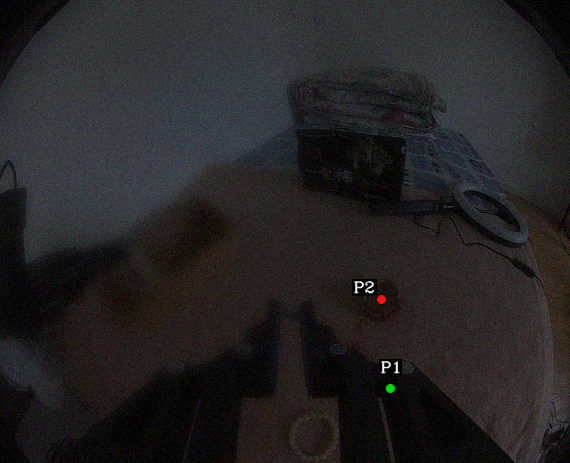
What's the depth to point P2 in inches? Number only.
11.1
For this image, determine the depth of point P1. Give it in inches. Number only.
2.1
